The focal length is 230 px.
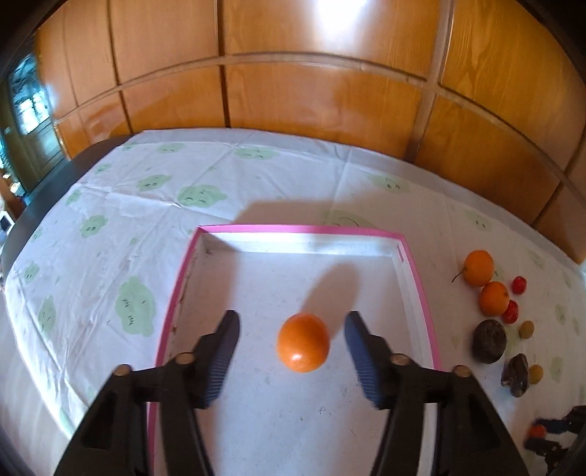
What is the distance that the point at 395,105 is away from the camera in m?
0.286

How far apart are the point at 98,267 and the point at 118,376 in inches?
8.28

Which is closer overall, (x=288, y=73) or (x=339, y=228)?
(x=339, y=228)

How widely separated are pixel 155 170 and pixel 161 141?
0.139 m

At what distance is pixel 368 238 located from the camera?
0.614ft

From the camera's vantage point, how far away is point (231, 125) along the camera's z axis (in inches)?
16.24

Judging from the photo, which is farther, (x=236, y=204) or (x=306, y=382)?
(x=236, y=204)

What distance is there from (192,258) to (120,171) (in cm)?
32.7

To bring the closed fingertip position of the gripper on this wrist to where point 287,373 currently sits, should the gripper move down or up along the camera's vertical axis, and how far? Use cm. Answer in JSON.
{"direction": "down", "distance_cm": 4.8}

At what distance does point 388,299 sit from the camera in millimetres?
177

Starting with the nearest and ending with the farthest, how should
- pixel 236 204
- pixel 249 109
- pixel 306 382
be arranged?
pixel 306 382, pixel 236 204, pixel 249 109

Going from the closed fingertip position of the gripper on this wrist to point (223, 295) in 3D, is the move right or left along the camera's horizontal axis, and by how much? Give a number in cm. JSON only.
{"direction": "left", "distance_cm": 5.5}

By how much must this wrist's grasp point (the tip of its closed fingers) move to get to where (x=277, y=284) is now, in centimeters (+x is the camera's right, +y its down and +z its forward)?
(-1.1, -1.1, 5.4)

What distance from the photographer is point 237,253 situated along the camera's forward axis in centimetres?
20.2

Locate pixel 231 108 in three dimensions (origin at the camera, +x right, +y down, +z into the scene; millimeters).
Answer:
(-123, -303, 381)

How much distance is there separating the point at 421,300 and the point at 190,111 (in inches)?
21.91

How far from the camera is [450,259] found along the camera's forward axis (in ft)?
0.704

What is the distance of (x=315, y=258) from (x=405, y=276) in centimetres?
8.2

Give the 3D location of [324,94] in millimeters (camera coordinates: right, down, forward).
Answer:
(57, -278, 314)

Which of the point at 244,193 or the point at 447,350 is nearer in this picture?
the point at 447,350

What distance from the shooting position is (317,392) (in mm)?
133

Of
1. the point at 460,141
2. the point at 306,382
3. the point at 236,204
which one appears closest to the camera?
the point at 306,382

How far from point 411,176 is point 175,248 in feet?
1.144

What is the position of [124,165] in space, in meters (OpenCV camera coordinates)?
(-0.332, -0.179, 0.330)

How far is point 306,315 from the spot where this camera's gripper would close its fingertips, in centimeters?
1.4

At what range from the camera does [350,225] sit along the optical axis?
0.765 feet

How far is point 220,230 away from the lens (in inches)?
7.38
